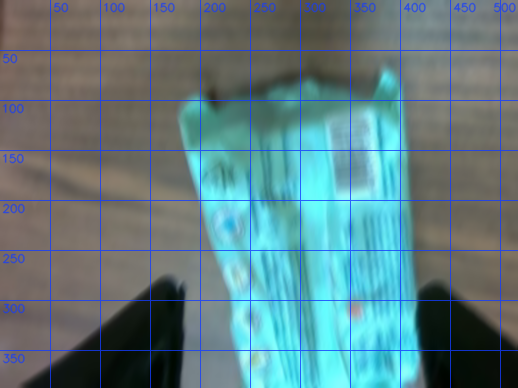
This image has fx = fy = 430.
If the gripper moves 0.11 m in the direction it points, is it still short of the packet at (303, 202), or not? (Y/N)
N
